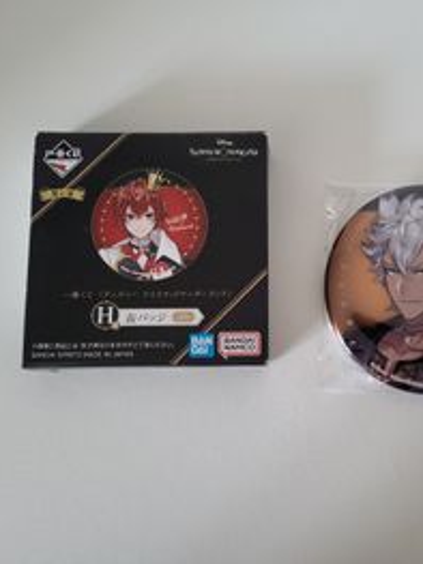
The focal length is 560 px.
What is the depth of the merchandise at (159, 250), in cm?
20.2
